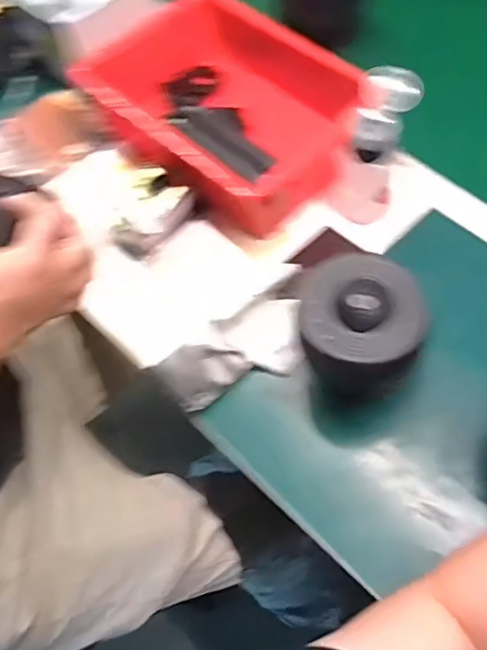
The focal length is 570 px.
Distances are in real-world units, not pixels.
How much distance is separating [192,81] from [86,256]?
374mm

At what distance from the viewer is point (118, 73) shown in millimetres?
756

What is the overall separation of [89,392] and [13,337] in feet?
0.926

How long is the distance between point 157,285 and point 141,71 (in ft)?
1.013

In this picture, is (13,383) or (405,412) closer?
(405,412)

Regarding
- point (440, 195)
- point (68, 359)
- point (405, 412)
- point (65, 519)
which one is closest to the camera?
point (405, 412)

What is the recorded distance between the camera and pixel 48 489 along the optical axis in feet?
1.872

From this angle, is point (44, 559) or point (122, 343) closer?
point (44, 559)

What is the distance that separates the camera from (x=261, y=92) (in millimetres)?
716

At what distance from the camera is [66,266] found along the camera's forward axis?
1.503 ft

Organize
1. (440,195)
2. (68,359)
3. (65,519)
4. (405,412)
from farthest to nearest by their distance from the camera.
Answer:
(68,359) → (440,195) → (65,519) → (405,412)

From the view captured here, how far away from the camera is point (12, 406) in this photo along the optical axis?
61.1 cm

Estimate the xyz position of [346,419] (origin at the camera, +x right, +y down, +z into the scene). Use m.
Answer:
(0.094, 0.086, 0.501)

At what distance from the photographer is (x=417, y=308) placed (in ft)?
1.479

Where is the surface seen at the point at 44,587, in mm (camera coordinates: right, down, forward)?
(-171, 234, 533)

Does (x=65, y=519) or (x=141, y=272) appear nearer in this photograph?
(x=65, y=519)

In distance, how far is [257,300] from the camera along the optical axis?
0.560m

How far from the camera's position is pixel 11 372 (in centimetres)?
61.8

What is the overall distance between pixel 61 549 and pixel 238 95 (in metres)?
0.539

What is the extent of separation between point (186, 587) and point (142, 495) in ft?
0.350

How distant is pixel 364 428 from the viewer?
0.497 metres

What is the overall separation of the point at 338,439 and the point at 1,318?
285mm

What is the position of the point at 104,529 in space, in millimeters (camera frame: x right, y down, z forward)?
(-132, 203, 584)
